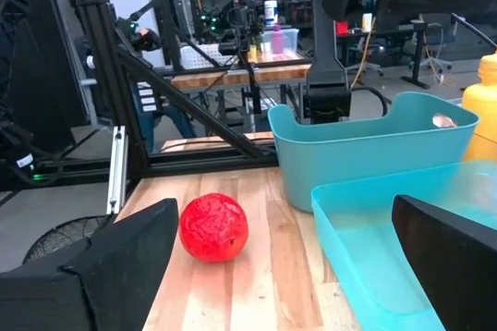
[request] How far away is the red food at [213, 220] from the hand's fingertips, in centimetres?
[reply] 23.0
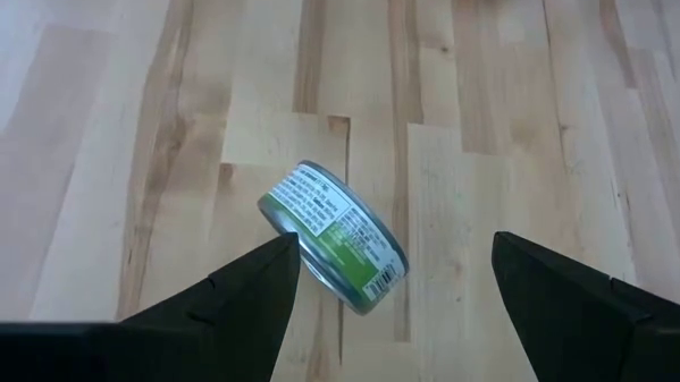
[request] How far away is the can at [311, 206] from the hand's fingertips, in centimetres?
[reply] 6.9
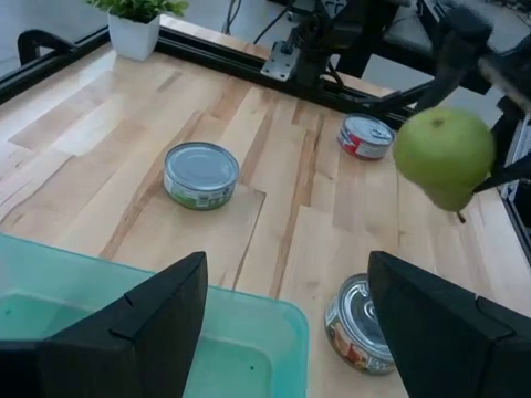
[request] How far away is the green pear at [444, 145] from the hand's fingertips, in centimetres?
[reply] 21.1
